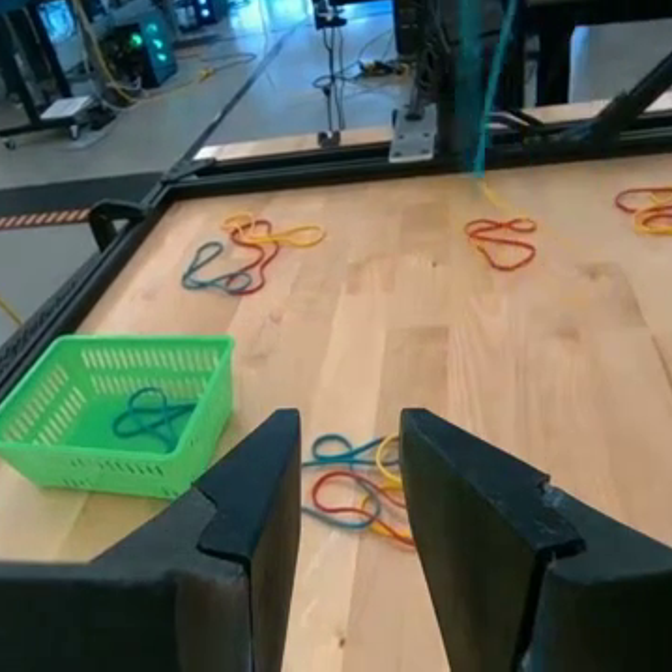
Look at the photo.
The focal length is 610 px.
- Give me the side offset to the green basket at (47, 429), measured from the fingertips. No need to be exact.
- Left: 194 millimeters
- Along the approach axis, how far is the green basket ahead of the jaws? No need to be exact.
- 300 millimeters
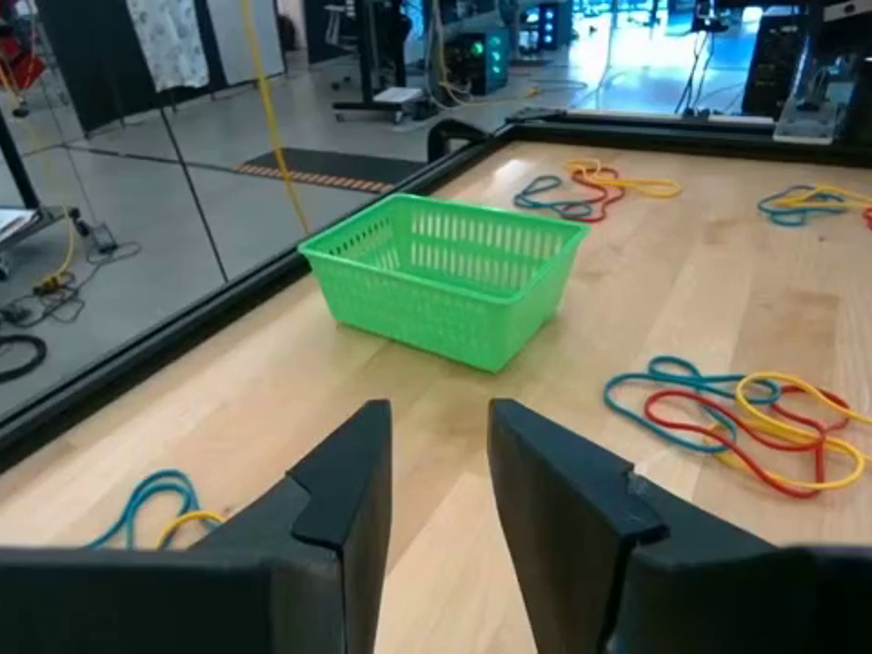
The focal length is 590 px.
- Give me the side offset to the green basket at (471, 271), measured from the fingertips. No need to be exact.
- Right: 51 millimeters
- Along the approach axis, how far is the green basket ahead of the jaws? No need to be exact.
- 318 millimeters
